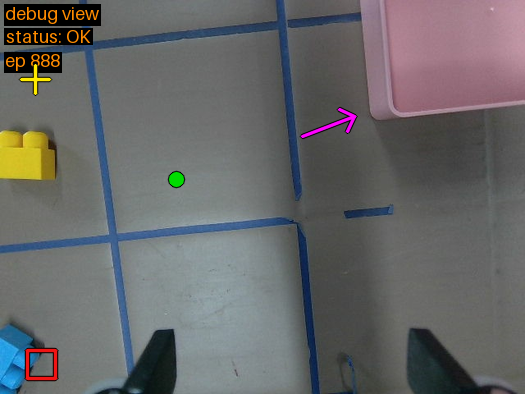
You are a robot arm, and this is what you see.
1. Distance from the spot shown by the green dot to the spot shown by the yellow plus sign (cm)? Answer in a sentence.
A string stretched from the spot shown by the yellow plus sign to the spot shown by the green dot would measure 21.5 cm.
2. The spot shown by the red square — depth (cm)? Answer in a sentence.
The camera depth at the spot shown by the red square is 50.5 cm.
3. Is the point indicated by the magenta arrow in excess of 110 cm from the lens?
Nope
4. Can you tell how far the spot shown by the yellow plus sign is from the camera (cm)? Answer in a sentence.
From the viewpoint of this photo, the spot shown by the yellow plus sign is 47.4 cm away.
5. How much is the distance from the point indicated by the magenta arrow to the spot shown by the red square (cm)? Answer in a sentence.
Between the point indicated by the magenta arrow and the spot shown by the red square, the distance is 52.1 cm.
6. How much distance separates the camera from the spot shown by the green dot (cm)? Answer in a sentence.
In this image, the depth of the spot shown by the green dot is roughly 48.0 cm.
